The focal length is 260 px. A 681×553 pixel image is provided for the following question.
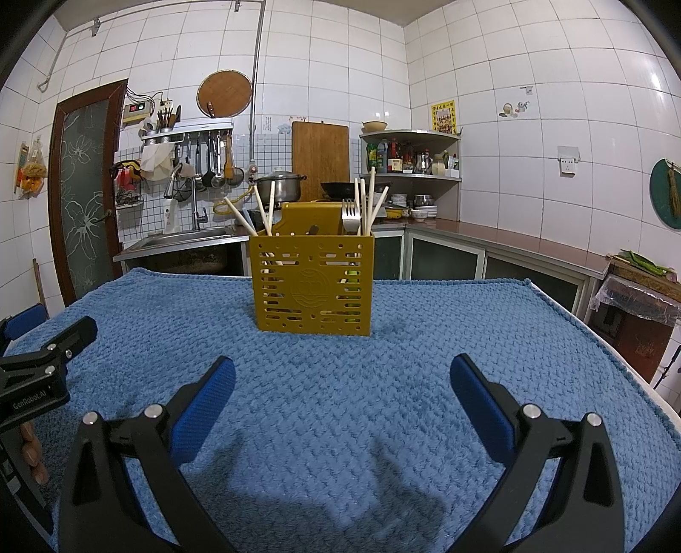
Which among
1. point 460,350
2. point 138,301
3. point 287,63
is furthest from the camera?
point 287,63

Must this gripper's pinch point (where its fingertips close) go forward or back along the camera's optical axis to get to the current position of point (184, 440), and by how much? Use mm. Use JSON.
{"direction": "back", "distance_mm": 71}

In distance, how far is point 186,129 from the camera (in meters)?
1.161

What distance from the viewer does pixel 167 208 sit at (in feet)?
4.197

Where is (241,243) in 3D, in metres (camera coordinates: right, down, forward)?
(-0.434, -0.158, 1.081)

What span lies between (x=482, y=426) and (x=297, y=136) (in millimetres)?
1838

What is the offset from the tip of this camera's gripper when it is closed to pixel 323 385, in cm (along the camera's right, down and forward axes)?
(-1.8, 6.8, 11.6)

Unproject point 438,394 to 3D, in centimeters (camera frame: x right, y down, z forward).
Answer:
(9.4, 11.1, 22.5)

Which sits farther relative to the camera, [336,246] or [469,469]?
[336,246]

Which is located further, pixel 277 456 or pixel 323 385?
pixel 323 385

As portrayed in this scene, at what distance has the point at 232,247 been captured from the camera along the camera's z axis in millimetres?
1152

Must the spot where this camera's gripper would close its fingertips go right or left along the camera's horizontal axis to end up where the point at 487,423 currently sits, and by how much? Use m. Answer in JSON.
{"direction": "right", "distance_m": 0.049}

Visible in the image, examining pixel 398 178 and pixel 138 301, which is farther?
pixel 398 178

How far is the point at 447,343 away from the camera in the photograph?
0.310 metres

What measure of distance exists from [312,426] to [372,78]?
91.20 inches

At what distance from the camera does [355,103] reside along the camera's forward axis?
168.5cm

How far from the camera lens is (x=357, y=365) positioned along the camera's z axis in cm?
27.6

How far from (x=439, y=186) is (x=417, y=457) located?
2.008m

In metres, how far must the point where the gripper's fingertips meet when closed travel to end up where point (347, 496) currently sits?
0.108

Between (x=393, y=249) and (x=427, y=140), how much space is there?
923 millimetres

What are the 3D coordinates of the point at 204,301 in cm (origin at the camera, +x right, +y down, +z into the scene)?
(-24.4, 3.9, 42.4)

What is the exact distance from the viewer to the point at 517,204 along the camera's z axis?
4.265 feet

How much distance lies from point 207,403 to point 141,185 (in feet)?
5.758

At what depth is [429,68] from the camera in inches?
61.72

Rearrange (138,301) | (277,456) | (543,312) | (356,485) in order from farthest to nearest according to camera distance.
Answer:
1. (138,301)
2. (543,312)
3. (277,456)
4. (356,485)

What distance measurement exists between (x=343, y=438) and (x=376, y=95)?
2.268 m

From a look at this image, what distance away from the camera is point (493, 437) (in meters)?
0.064
